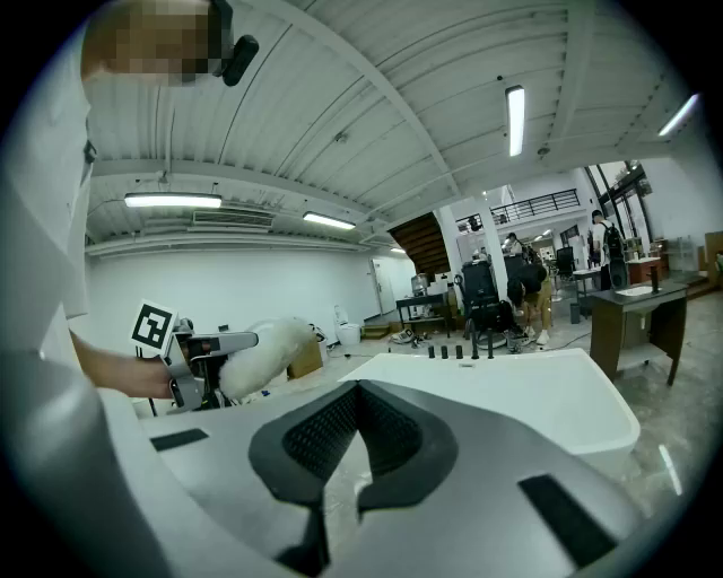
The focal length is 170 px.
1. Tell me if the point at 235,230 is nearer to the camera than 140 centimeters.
no
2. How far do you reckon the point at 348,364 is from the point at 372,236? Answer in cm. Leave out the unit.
303.9
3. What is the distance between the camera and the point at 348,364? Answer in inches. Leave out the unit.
111.4
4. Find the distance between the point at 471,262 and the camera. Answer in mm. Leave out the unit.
3183
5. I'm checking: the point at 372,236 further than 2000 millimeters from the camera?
yes
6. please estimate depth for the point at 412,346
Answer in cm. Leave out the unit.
290.4
